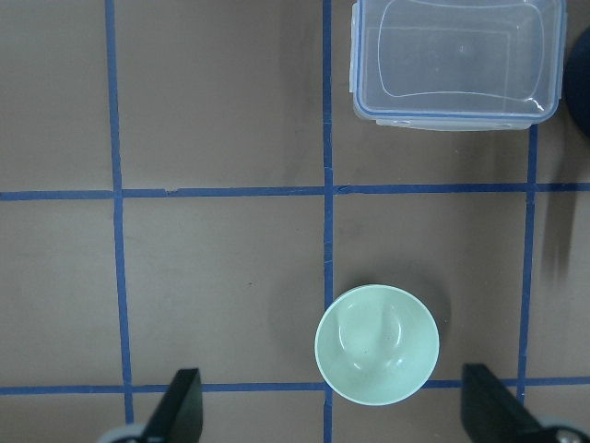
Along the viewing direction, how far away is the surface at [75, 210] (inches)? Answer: 19.4 in
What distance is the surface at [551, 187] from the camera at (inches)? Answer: 19.6 in
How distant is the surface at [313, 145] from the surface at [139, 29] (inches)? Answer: 9.2 in
